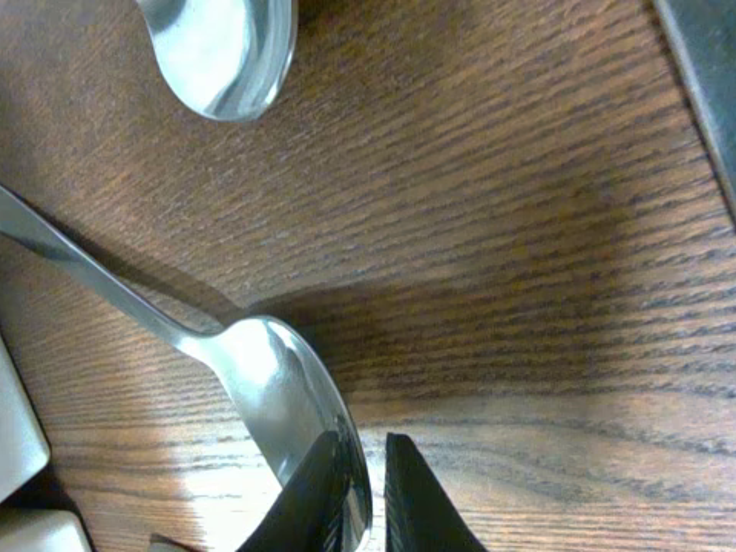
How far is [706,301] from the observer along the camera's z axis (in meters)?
0.079

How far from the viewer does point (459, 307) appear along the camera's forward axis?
3.96 inches

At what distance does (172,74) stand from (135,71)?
1.19 inches

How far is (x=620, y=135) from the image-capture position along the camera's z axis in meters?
0.079

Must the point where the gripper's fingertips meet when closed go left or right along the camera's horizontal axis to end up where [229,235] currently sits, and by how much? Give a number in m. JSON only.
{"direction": "left", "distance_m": 0.034}

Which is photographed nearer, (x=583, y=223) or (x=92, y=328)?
(x=583, y=223)

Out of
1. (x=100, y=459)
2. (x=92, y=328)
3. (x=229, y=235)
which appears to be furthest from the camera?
(x=100, y=459)

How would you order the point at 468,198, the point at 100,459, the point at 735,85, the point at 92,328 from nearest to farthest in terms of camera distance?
the point at 735,85, the point at 468,198, the point at 92,328, the point at 100,459

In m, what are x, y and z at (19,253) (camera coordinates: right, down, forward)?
(-0.133, -0.008, 0.186)

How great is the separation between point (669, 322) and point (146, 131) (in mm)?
130

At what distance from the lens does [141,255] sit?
14.8 cm

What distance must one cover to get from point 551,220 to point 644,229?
0.015 metres

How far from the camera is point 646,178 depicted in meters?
0.079

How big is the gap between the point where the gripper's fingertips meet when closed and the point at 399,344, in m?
0.026

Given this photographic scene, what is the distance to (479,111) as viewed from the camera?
89 millimetres

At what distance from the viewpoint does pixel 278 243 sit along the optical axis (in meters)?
0.120

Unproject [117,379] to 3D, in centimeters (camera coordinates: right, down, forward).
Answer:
(-8.8, 3.6, 17.3)

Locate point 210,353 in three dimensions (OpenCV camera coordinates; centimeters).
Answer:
(-4.4, 2.2, 13.9)

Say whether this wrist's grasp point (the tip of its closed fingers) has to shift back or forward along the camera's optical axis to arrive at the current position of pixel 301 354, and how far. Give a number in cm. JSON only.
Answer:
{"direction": "forward", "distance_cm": 2.5}

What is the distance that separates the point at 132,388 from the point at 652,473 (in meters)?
0.154

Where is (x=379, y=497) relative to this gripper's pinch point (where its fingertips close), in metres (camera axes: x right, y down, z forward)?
(0.004, 0.021, 0.029)

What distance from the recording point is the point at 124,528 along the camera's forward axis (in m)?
0.199

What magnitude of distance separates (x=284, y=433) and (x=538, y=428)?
6.6cm

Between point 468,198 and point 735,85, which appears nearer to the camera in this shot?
point 735,85

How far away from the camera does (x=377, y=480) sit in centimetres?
12.3

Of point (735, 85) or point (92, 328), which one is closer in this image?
point (735, 85)

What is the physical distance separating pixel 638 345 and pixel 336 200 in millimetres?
65
